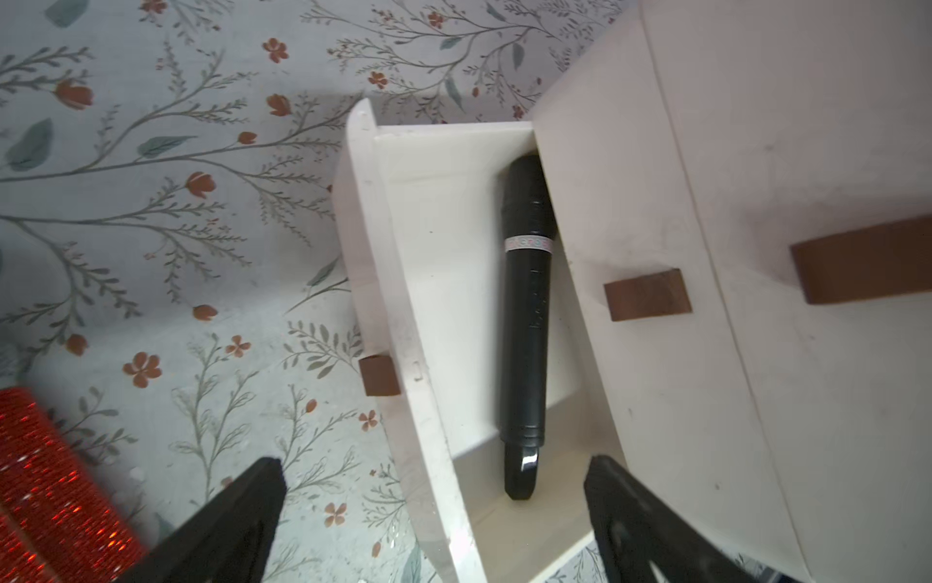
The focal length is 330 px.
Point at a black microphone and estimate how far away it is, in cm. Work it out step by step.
Pixel: (529, 225)
Opposite edges: (503, 327), (547, 327)
Span in pixels = 547 - 503 = 44 px
True span ≈ 3.1 cm
Depth = focal length · true span / span in pixels = 330 · 3.1 / 44 = 23.2 cm
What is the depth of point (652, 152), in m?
0.152
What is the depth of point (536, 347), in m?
0.229
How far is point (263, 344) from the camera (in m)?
0.202
